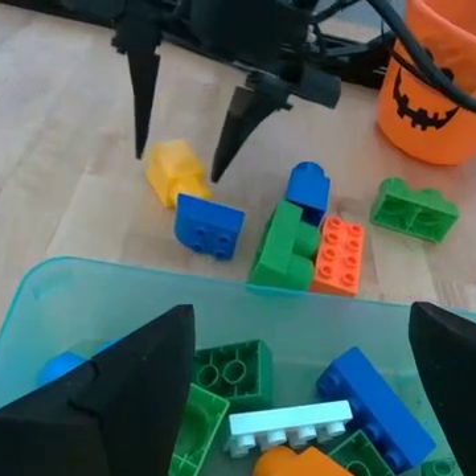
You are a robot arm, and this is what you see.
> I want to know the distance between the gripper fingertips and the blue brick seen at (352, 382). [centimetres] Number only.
14
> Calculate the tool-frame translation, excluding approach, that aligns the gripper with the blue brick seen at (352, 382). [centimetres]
4 right, 9 down
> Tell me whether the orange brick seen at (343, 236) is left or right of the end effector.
right
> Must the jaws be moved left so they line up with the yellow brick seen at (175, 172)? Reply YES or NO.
YES.
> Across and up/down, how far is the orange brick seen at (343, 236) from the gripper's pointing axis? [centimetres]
5 right, 5 down
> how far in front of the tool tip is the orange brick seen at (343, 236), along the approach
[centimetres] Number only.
20
